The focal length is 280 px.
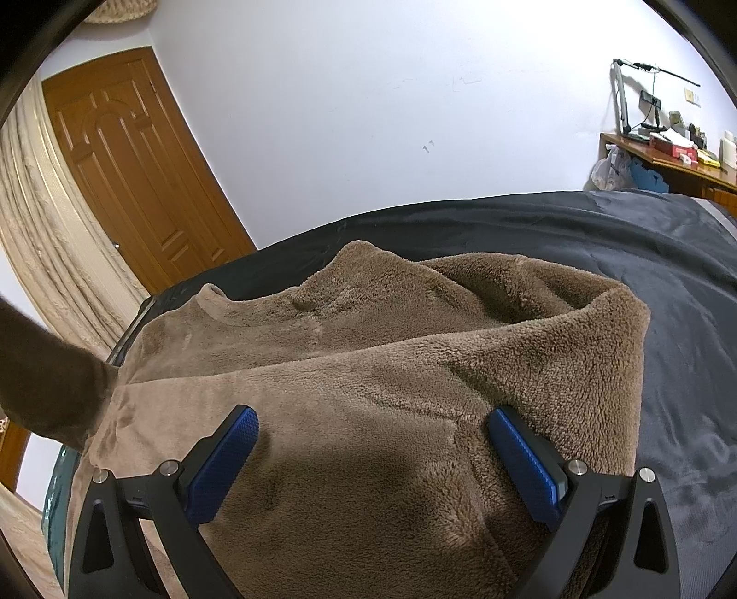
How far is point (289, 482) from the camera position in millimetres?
115

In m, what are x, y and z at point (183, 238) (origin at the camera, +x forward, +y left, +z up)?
(1.251, 1.039, 0.456)

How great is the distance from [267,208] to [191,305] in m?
1.496

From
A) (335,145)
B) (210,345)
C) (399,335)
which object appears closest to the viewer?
(399,335)

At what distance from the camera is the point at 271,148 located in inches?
49.61

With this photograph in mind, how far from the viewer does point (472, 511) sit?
0.082 m

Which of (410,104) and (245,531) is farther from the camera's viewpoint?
(410,104)

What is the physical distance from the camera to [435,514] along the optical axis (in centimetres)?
8.5

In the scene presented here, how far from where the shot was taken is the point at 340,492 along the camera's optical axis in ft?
0.344

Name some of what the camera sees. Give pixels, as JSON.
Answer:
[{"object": "desk", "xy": [665, 160]}, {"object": "bed", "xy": [668, 286]}]

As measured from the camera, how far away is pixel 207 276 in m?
0.400

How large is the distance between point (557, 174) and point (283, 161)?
4.725ft

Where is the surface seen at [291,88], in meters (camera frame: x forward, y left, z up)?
(0.996, 0.396, 1.144)

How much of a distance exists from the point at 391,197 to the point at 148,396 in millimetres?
1405

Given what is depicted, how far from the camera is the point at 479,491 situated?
0.284ft

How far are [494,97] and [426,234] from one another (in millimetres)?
1198

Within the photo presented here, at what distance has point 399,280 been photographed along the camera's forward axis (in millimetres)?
197

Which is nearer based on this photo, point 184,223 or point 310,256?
point 310,256
